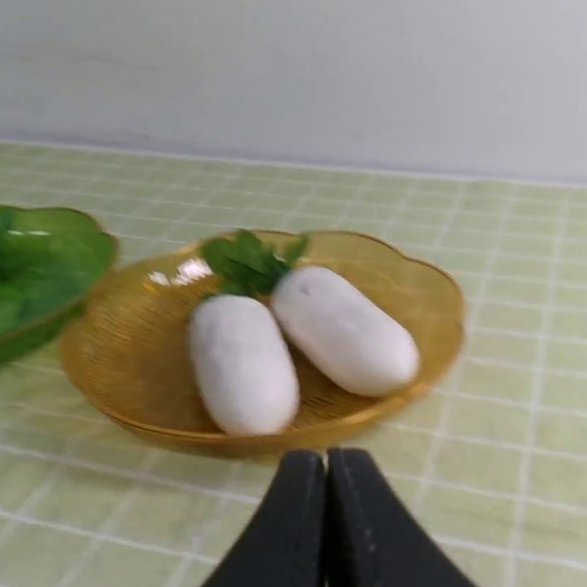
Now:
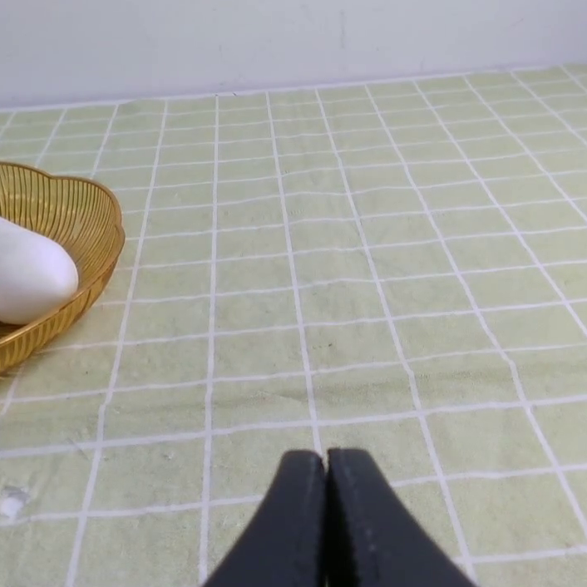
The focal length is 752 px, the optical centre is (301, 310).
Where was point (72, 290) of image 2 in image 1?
[413, 379]
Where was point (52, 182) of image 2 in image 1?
[405, 262]
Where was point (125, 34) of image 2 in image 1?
[489, 118]
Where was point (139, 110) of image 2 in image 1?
[485, 190]
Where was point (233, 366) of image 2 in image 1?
[545, 489]
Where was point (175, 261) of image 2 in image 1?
[501, 360]
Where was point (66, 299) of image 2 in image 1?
[406, 387]
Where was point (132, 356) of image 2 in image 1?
[449, 451]
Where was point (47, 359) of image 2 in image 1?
[374, 432]
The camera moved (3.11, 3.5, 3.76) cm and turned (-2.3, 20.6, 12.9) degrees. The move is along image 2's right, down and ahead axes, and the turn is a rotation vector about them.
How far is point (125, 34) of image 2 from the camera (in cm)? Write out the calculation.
In image 1: (489, 118)
Lens distortion: small
Without the rotation = (489, 118) rotated by (2.3, -20.6, -12.9) degrees = (166, 82)
Parallax in y = 82 − 34 = 48 px
Pixels from centre = 82 − 310 = -228 px
Depth = (focal length × move down − pixels from centre × move ahead) / parallax = (752 × 3.5 − (-228) × 3.76) / 48 = (2632 − (-857.28)) / 48 = 3489.28 / 48 = 72.7 cm
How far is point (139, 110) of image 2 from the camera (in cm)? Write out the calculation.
In image 1: (485, 190)
Lens distortion: small
Without the rotation = (485, 190) rotated by (2.3, -20.6, -12.9) degrees = (179, 153)
Parallax in y = 153 − 110 = 43 px
Pixels from centre = 153 − 310 = -157 px
Depth = (focal length × move down − pixels from centre × move ahead) / parallax = (752 × 3.5 − (-157) × 3.76) / 43 = (2632 − (-590.32)) / 43 = 3222.32 / 43 = 74.9 cm
